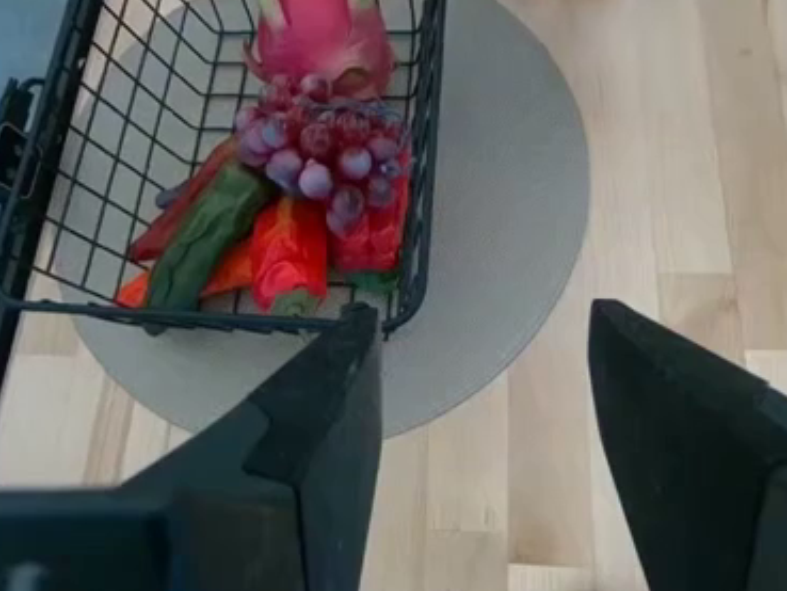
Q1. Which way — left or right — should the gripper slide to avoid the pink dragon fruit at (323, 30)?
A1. Right

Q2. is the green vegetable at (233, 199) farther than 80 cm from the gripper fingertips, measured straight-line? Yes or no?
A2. No

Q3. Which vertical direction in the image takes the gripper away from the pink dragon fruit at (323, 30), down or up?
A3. Down

